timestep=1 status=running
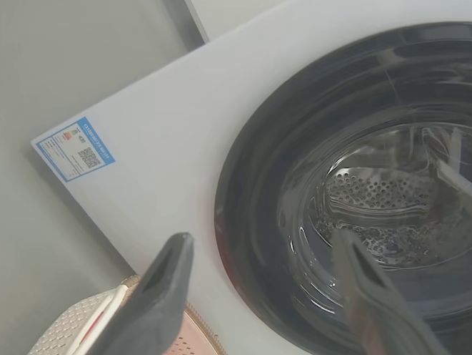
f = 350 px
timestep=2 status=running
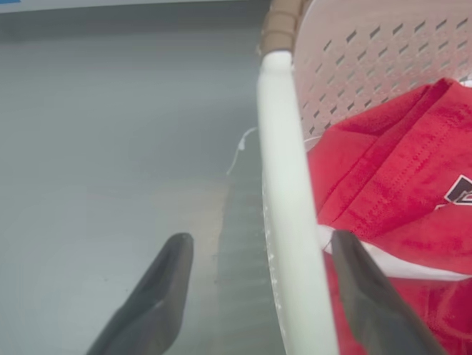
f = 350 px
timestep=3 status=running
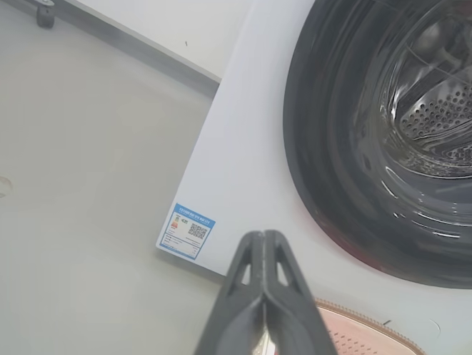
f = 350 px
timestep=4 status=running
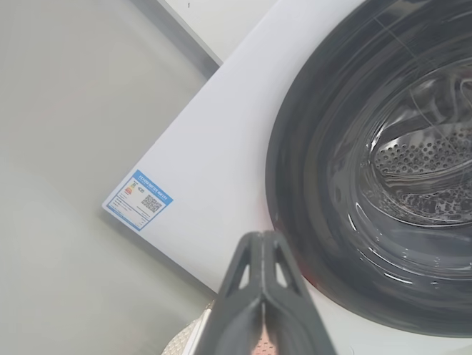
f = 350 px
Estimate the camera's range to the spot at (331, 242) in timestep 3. 51.6 centimetres.
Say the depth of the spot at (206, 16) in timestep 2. 30.2 centimetres.
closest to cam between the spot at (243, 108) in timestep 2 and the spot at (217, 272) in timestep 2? The spot at (217, 272) in timestep 2.
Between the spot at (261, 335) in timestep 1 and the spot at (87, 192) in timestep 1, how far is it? 37.8 centimetres.
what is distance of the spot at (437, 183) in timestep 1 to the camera 39.2 centimetres.
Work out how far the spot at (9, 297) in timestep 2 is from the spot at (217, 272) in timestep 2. 13.9 centimetres.
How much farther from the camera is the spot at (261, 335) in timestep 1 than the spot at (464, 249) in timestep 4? 17.1 centimetres.
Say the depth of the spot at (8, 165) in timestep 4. 56.5 centimetres.
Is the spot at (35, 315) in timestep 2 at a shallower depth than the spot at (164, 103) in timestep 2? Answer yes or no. Yes.
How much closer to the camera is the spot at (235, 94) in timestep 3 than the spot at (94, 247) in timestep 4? 14.7 centimetres.
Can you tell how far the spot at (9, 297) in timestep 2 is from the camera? 23.4 centimetres.
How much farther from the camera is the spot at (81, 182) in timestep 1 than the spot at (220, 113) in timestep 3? 10.0 centimetres.
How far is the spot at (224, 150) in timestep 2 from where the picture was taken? 27.3 centimetres.
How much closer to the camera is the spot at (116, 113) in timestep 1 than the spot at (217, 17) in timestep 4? 60.5 centimetres.
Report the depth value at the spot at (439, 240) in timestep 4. 43.9 centimetres.
